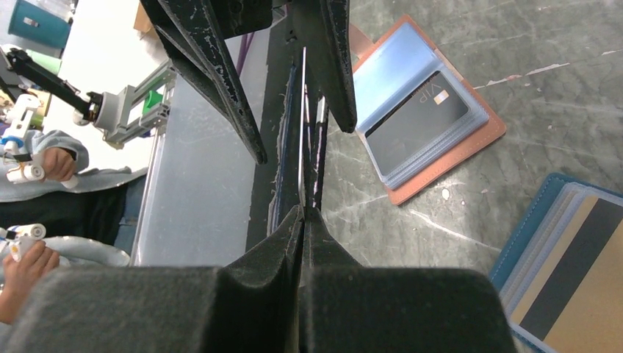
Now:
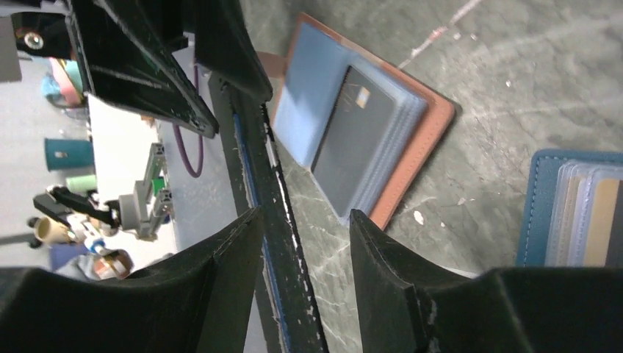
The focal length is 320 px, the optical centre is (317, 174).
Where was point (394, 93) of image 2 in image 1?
[470, 103]
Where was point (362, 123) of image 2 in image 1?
[432, 114]
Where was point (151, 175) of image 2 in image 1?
[149, 86]
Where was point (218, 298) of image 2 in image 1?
on the gripper
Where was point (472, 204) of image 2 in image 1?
[492, 194]
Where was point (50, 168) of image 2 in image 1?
[10, 30]
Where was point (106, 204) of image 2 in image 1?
[89, 94]
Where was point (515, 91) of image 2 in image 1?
[552, 133]
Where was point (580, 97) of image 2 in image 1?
[591, 150]
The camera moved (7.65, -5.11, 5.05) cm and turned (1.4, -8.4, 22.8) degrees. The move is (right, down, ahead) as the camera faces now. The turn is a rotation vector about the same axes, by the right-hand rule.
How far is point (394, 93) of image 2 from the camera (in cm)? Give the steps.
Same point in image 1: (470, 103)
Lens distortion: small
Without the rotation = (470, 103) rotated by (-1.4, 8.4, -22.8) degrees = (487, 39)
Shift in x = 487 − 394 = 93 px
Pixels from centre = 487 − 317 = 170 px
Depth = (focal length × move right − pixels from centre × move ahead) / shift = (320 × 7.65 − 170 × 5.05) / 93 = (2448 − 858.5) / 93 = 1589.5 / 93 = 17.1 cm
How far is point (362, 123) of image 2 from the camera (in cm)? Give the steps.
Same point in image 1: (432, 114)
Lens distortion: small
Without the rotation = (432, 114) rotated by (-1.4, 8.4, -22.8) degrees = (453, 67)
Shift in x = 453 − 362 = 91 px
Pixels from centre = 453 − 317 = 136 px
Depth = (focal length × move right − pixels from centre × move ahead) / shift = (320 × 7.65 − 136 × 5.05) / 91 = (2448 − 686.8) / 91 = 1761.2 / 91 = 19.4 cm
